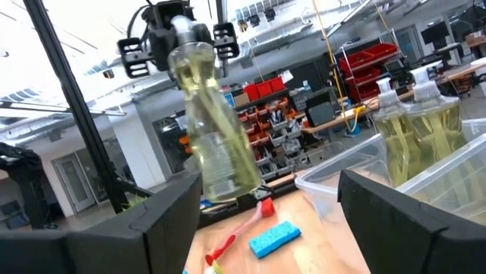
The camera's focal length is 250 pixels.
> If a flash went off at the camera, which object would its light reach last, the blue sponge near (284,232) or the bottle near (218,138)?
the blue sponge
> Would the blue sponge near (284,232) lead if the bottle near (218,138) and the blue sponge near (284,232) got reeled in toward the camera together?
no
